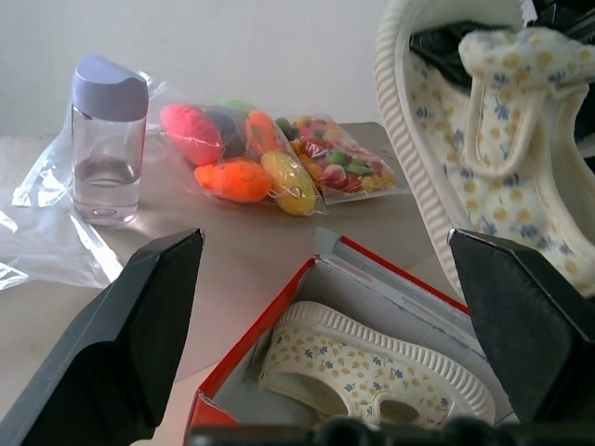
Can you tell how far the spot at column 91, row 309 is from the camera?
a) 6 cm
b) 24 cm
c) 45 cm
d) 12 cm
a
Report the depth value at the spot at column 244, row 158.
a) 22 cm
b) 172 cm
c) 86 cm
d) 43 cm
d
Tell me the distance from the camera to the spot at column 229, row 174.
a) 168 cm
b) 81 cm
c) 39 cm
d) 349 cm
c
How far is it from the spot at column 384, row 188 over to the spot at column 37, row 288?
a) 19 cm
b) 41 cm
b
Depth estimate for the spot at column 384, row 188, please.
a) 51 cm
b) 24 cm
a
